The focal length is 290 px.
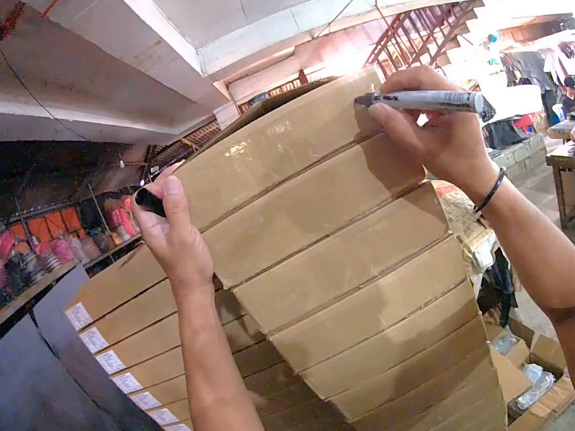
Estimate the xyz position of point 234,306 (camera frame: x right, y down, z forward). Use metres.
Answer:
(-0.060, 0.097, 0.301)

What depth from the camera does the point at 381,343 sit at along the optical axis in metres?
0.31

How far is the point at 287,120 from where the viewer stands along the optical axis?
0.26 m

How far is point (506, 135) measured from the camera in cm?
351.4

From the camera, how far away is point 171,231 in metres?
0.26

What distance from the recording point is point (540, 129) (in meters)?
4.12

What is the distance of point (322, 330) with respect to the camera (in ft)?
1.00

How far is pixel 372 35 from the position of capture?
11.811 feet

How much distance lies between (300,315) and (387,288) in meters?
0.10

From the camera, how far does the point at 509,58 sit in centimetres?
358.2

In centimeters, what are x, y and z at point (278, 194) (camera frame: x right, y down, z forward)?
(-0.9, -2.0, 27.8)

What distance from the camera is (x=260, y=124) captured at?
0.27 meters

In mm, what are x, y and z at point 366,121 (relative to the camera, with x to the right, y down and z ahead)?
(73, -91, 260)
